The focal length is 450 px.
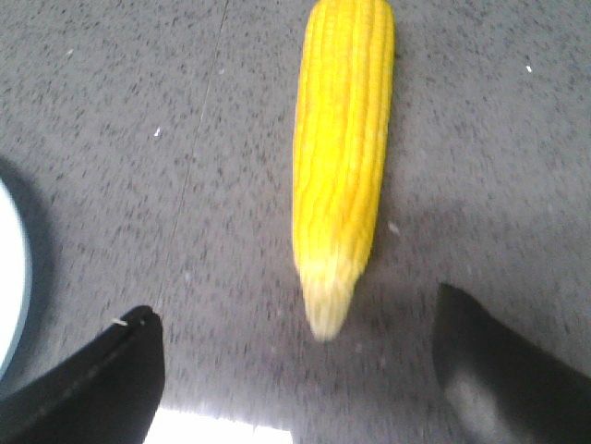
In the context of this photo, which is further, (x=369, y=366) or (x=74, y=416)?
(x=369, y=366)

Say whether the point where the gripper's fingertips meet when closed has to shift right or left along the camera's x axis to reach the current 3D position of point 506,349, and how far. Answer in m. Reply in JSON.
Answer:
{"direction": "right", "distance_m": 0.037}

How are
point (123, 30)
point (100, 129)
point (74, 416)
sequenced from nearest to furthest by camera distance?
point (74, 416)
point (100, 129)
point (123, 30)

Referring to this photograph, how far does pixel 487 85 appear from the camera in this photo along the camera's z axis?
280 millimetres

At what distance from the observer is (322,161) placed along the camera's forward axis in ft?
0.735

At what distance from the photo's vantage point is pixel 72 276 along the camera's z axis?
25.6 centimetres

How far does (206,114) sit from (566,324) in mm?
233

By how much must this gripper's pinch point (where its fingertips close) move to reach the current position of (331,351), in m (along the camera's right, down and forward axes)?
(0.017, 0.042, 0.124)

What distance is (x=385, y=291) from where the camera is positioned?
0.812ft

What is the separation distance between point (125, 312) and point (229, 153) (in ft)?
0.353

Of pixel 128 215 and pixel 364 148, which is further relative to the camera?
pixel 128 215

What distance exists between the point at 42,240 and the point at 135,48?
0.133 metres

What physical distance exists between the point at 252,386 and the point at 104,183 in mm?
144

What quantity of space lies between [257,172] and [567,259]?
0.584 feet

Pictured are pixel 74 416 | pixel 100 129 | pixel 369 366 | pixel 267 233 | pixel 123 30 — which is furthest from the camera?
pixel 123 30

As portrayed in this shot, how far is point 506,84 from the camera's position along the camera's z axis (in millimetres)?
279

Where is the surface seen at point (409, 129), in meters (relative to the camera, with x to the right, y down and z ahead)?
(0.070, -0.049, 0.274)

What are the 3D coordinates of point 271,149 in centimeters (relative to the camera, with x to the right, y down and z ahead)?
(-1.2, -3.7, 27.4)

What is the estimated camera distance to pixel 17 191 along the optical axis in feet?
0.891

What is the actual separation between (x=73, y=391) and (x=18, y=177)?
0.241 m

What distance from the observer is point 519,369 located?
0.080 m

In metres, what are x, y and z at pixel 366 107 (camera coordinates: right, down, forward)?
(0.037, -0.053, 0.232)

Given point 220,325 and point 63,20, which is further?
point 63,20

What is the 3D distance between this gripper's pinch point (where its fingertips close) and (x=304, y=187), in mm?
118

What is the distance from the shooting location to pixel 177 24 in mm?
301

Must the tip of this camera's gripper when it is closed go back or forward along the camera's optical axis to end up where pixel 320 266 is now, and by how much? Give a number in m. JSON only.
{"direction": "forward", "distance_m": 0.101}

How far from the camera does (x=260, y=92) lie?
0.285 meters
